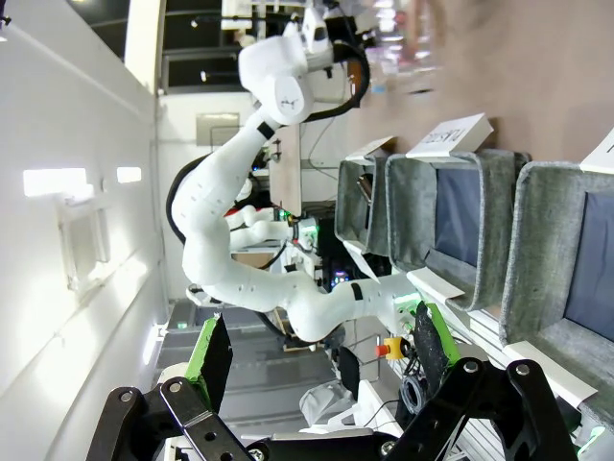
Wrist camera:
Looking through the camera, point (181, 302) is about 5.75 m away.
Between point (109, 340) and point (293, 362), the lens is nearest to point (109, 340).
From the lens, point (239, 320) is about 5.54 m away.
